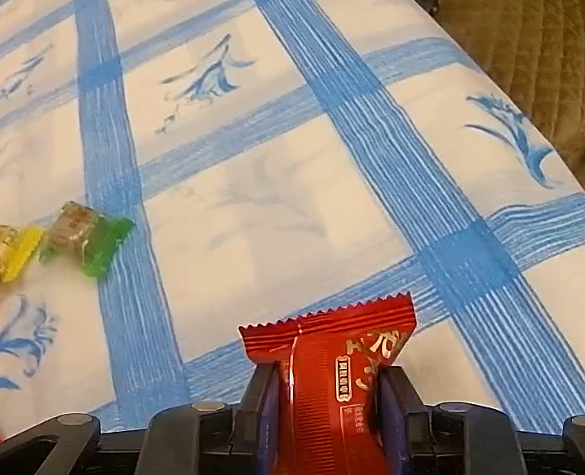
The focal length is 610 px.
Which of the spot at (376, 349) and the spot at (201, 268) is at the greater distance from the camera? the spot at (201, 268)
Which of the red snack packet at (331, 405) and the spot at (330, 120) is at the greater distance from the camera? the spot at (330, 120)
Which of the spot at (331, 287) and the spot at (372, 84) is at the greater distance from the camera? the spot at (372, 84)
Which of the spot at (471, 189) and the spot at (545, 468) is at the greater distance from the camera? the spot at (471, 189)
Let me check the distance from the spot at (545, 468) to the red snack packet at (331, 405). 5.6 cm
